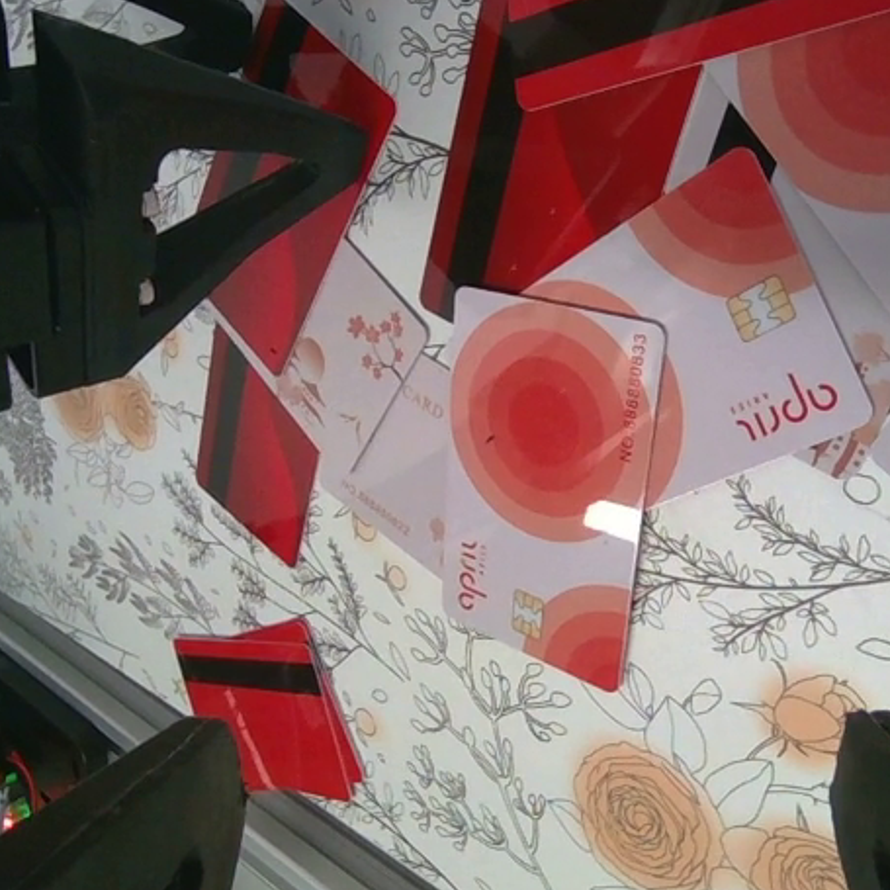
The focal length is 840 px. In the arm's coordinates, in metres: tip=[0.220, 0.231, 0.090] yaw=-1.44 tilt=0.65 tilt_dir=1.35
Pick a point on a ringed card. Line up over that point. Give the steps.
Ringed card: at (552, 364)
Spot straight below the gripper: (807, 554)
Error right in the image ≈ -0.057 m
Error up in the image ≈ 0.033 m
Image right, in the arm's axes = (cos(yaw), sin(yaw)) = (cos(-1.44), sin(-1.44)) = (0.130, -0.991)
Image up, in the arm's axes = (-sin(yaw), cos(yaw)) = (0.991, 0.130)
Move = error right · image right + error up · image up = -0.057 · (0.130, -0.991) + 0.033 · (0.991, 0.130) = (0.025, 0.061) m
Target = tip + move = (0.220, 0.231) + (0.025, 0.061) = (0.245, 0.292) m
Length of the move = √(0.025² + 0.061²) = 0.066 m
Lined up to begin with (within 0.02 m)? 0.066 ≥ 0.02, so no
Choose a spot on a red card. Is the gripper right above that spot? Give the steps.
Red card: at (298, 67)
Spot straight below the gripper: (807, 554)
Error right in the image ≈ -0.133 m
Error up in the image ≈ 0.104 m
Image right, in the arm's axes = (cos(yaw), sin(yaw)) = (cos(-1.44), sin(-1.44)) = (0.130, -0.991)
Image up, in the arm's axes = (-sin(yaw), cos(yaw)) = (0.991, 0.130)
Move = error right · image right + error up · image up = -0.133 · (0.130, -0.991) + 0.104 · (0.991, 0.130) = (0.086, 0.145) m
Target = tip + move = (0.220, 0.231) + (0.086, 0.145) = (0.306, 0.376) m
Length of the move = √(0.086² + 0.145²) = 0.169 m
Lined up (within 0.02 m)? 0.169 ≥ 0.02, so no
